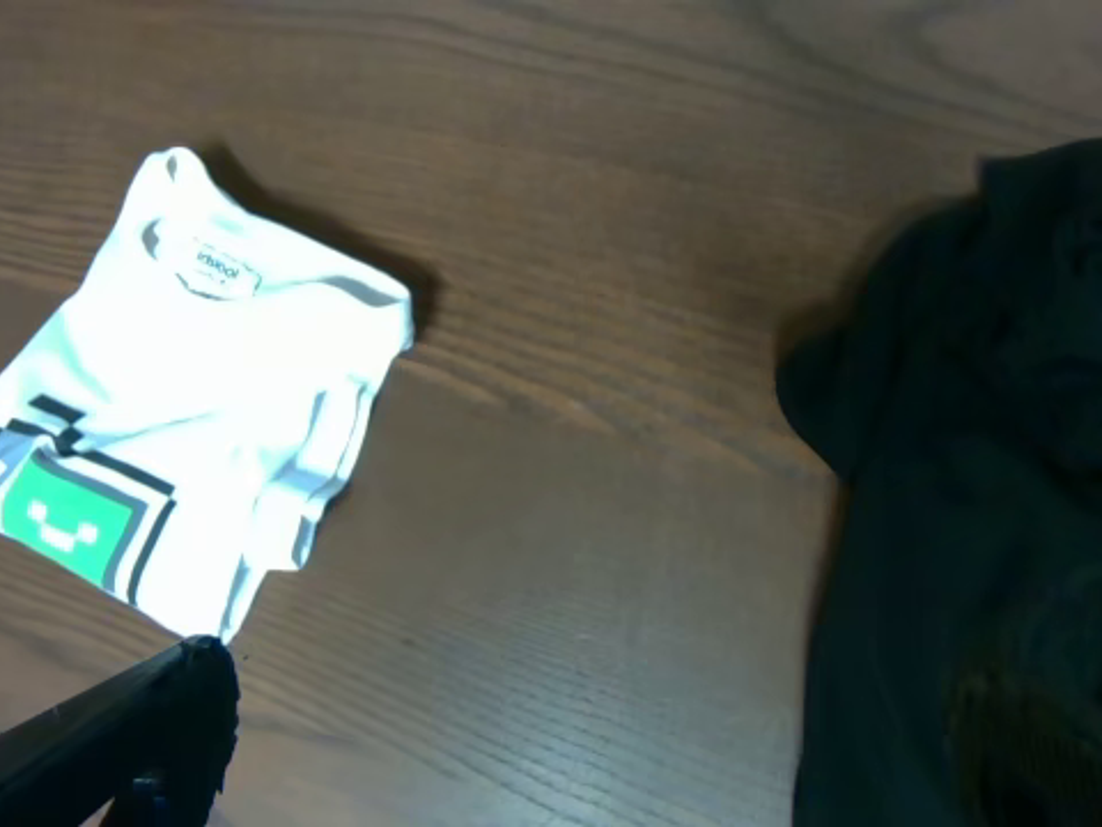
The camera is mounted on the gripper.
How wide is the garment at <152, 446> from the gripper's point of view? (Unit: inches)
7.1 inches
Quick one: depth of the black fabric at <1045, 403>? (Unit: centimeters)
33.8 centimeters
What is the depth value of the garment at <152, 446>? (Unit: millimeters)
367 millimeters
